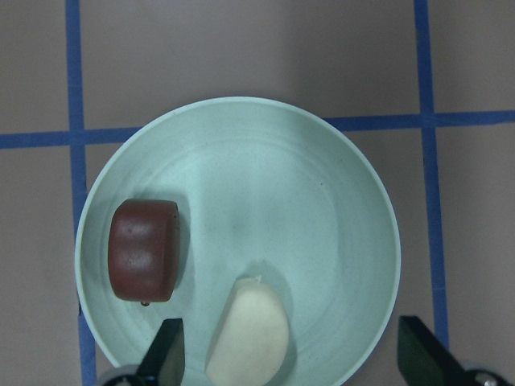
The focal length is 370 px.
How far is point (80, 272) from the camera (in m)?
0.225
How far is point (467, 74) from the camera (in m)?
0.259
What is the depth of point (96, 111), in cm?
25.0
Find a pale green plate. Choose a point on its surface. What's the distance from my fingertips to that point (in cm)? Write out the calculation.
Where the fingertips would meet: pixel (288, 327), depth ≈ 16.0 cm
Pale green plate: pixel (282, 201), depth ≈ 25.1 cm
Forward = object depth − fingertip depth = 25.1 − 16.0 = 9.1 cm
Right of the fingertips ≈ 0.2 cm
Down from the fingertips ≈ -5.2 cm
Straight-line distance = √(forward² + right² + down²) = √(9.1² + 0.2² + (-5.2)²) = 10.5 cm
